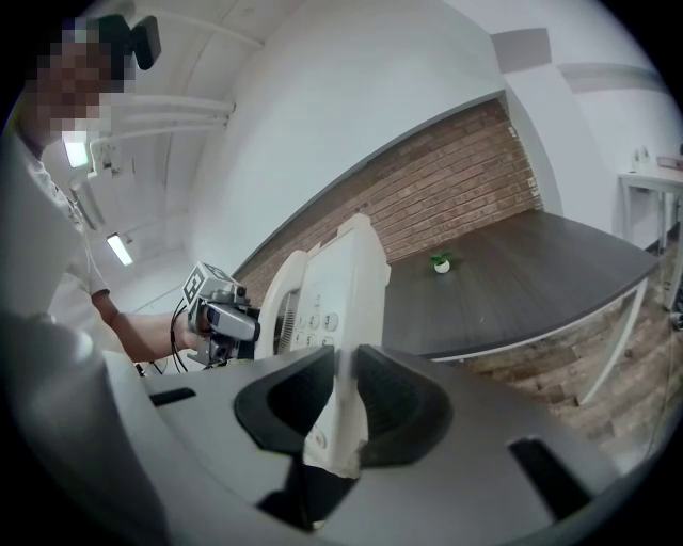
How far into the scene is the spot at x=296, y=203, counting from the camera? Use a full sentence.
In camera coordinates, the spot at x=296, y=203 has a depth of 113.3 centimeters.

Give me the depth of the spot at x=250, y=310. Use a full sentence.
The camera sees the spot at x=250, y=310 at a depth of 25.0 centimeters.

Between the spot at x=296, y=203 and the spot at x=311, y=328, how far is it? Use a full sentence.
The spot at x=296, y=203 lies at a distance from the spot at x=311, y=328 of about 119.2 centimeters.

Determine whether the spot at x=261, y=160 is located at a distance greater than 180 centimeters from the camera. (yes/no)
no

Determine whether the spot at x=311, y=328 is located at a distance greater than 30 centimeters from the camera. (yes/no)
no

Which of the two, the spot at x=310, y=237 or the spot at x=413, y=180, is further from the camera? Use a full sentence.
Between the spot at x=310, y=237 and the spot at x=413, y=180, the greater distance from the camera belongs to the spot at x=310, y=237.

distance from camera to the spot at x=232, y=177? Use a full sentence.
By my estimate, the spot at x=232, y=177 is 134.2 centimeters from the camera.

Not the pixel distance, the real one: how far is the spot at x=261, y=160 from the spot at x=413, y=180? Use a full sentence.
Taking depth into account, the spot at x=261, y=160 and the spot at x=413, y=180 are 118.8 centimeters apart.

